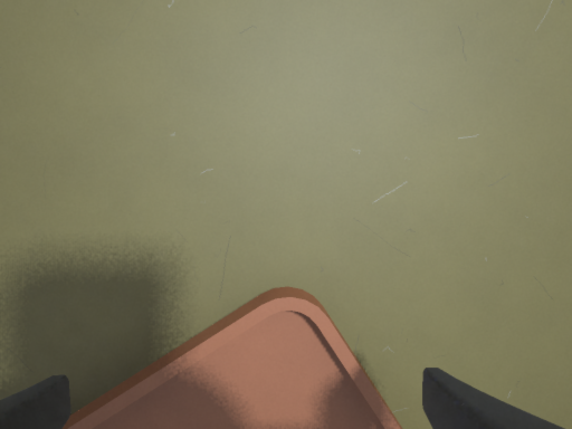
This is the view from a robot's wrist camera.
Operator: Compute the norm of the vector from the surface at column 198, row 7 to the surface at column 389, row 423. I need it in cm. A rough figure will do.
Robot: 17
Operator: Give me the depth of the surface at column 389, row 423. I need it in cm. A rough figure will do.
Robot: 19
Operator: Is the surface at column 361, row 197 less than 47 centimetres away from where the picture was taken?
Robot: Yes
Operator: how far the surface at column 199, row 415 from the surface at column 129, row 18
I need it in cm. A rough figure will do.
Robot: 15
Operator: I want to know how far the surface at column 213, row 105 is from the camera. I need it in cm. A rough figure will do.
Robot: 18
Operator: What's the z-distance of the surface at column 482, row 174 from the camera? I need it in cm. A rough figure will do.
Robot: 19
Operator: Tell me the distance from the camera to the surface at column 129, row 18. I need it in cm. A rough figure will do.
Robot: 18
